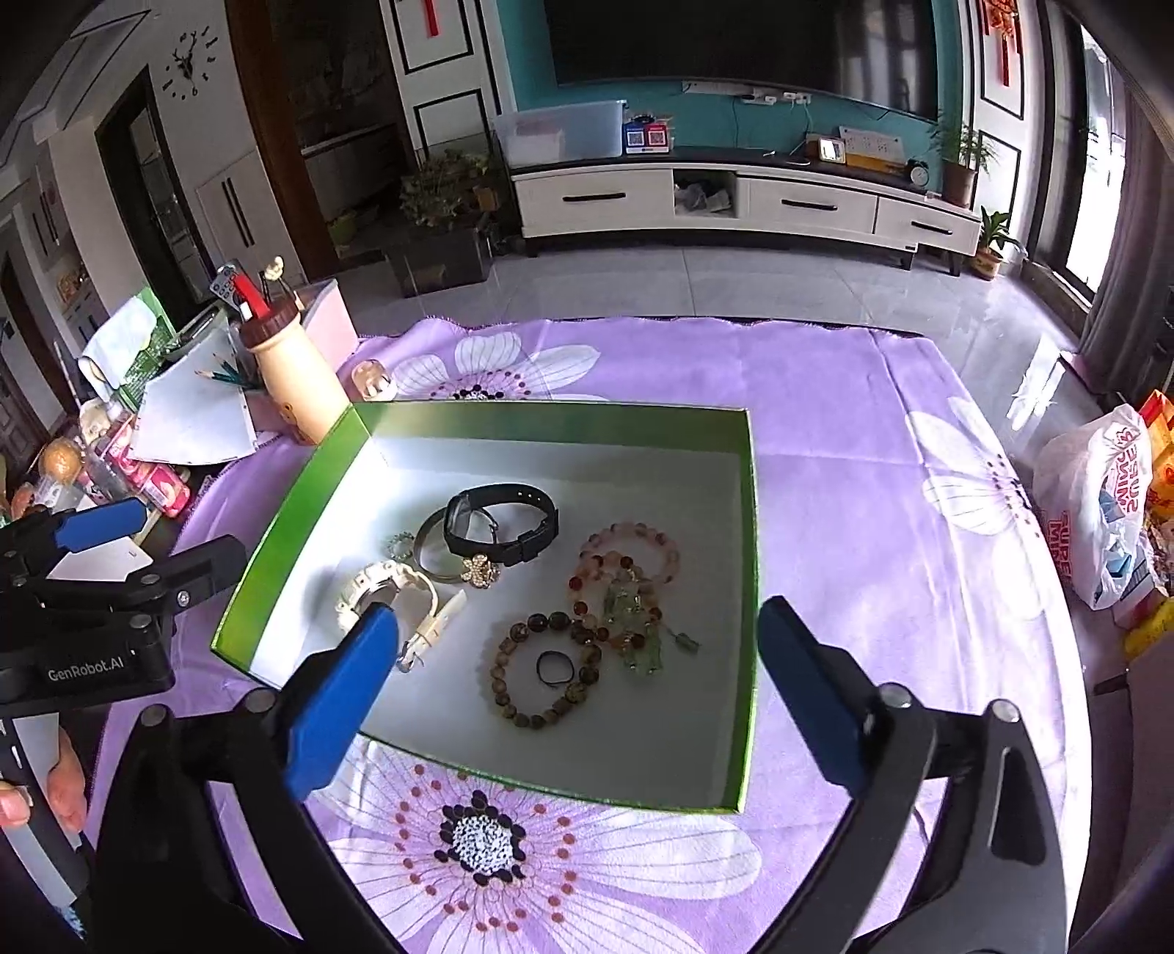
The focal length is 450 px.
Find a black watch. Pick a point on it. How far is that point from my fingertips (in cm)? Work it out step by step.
Where the fingertips would meet: pixel (584, 601), depth: about 12.9 cm
Black watch: pixel (507, 551), depth: about 26.1 cm
Forward = object depth - fingertip depth = 26.1 - 12.9 = 13.2 cm
Right of the fingertips: about -4.4 cm
Down from the fingertips: about 0.7 cm
Distance = sqrt(forward^2 + right^2 + down^2) = sqrt(13.2^2 + (-4.4)^2 + 0.7^2) = 13.9 cm
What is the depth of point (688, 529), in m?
0.28
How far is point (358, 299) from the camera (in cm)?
179.6
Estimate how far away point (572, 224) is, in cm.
156.5
